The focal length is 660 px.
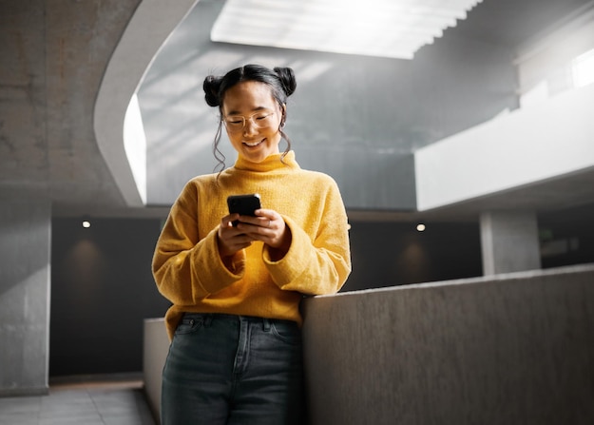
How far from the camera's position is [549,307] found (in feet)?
2.70

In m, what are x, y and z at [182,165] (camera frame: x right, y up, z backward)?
(-1.93, 0.79, -11.08)

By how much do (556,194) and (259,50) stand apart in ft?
19.2

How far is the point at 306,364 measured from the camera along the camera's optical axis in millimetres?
1601

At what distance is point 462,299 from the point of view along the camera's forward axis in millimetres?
992

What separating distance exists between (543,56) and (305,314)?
13910 mm

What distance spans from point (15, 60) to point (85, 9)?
119 centimetres

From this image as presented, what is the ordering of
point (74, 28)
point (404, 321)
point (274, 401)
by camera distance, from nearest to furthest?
point (404, 321), point (274, 401), point (74, 28)

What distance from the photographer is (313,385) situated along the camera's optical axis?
156cm

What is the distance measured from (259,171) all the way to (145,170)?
948cm

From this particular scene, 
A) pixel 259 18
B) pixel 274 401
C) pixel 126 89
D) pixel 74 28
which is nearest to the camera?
pixel 274 401

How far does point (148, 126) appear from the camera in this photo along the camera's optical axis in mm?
11069

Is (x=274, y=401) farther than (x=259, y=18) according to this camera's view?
No

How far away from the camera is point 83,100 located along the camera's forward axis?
580cm

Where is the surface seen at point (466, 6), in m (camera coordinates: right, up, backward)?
(2.58, 3.15, -10.03)

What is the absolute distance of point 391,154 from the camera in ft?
41.3

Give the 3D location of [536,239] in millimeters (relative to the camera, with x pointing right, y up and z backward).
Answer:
(4743, -527, -12996)

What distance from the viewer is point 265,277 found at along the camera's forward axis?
1.55 meters

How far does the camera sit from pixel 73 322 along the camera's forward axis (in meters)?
13.0

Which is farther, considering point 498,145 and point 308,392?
point 498,145

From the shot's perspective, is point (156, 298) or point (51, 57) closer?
point (51, 57)

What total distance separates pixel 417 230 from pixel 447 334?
14447 millimetres

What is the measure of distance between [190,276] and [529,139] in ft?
30.9
